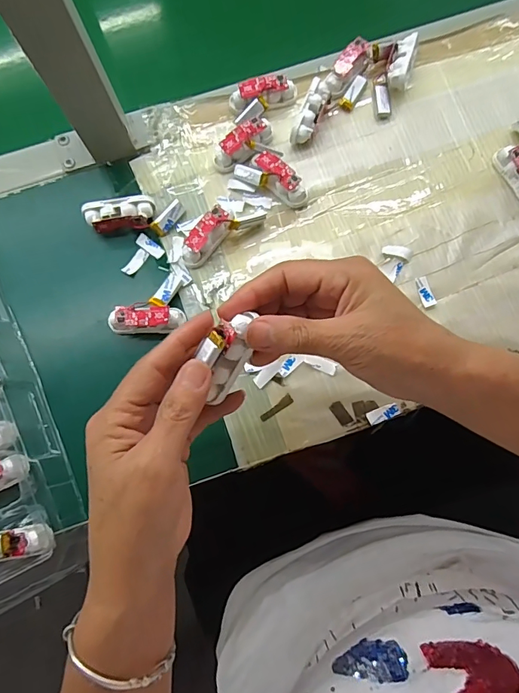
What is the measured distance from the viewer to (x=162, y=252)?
379mm

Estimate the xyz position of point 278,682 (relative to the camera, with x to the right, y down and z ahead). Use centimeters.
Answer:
(1.5, 26.6, 34.2)

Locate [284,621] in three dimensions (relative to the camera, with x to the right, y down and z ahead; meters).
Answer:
(0.022, 0.234, 0.367)

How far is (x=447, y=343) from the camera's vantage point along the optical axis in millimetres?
242

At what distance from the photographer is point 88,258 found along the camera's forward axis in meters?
0.389

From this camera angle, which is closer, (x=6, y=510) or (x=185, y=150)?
(x=6, y=510)

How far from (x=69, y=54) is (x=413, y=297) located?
31.4cm

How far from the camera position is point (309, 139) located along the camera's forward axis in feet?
1.304

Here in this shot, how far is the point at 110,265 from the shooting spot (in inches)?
15.19

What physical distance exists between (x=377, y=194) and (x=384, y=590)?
0.336 metres

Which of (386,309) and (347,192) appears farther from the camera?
(347,192)

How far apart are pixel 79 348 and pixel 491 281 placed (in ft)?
1.157

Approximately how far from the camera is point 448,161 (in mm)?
390

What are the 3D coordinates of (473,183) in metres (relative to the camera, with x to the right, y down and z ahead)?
(0.191, -0.145, 0.384)

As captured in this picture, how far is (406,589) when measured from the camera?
344 mm

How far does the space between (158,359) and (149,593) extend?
0.124m

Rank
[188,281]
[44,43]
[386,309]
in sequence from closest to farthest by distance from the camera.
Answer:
[386,309] → [44,43] → [188,281]

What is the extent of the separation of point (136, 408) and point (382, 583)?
0.262 metres

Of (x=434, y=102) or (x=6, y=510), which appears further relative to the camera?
(x=434, y=102)

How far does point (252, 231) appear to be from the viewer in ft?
1.249

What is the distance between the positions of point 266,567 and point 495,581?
0.660 ft

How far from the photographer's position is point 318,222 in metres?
0.382

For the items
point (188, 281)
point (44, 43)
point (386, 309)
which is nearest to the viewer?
point (386, 309)
